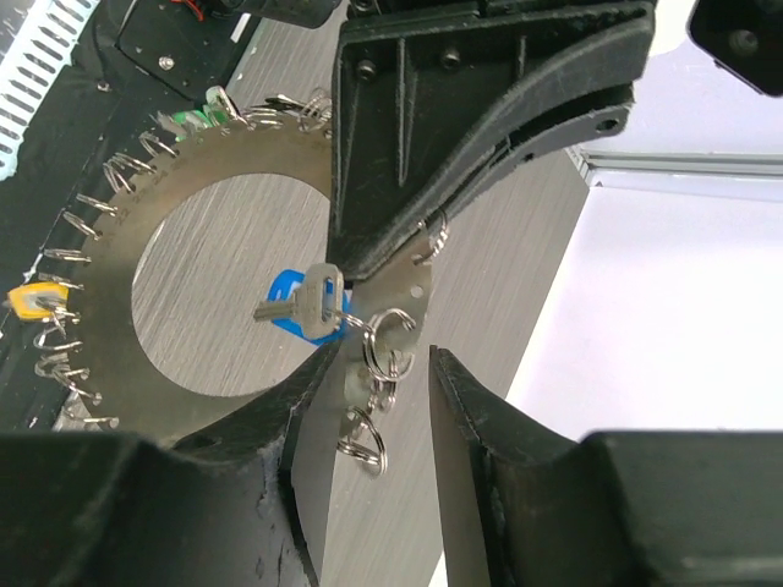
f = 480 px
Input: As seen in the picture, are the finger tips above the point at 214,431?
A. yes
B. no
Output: A
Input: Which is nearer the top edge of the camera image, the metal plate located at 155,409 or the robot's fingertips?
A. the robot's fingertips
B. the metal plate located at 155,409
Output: A
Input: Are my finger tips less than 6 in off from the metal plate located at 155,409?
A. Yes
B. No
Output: A
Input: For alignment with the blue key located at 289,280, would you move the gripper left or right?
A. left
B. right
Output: A
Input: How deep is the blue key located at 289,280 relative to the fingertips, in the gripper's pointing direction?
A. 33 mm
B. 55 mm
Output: A
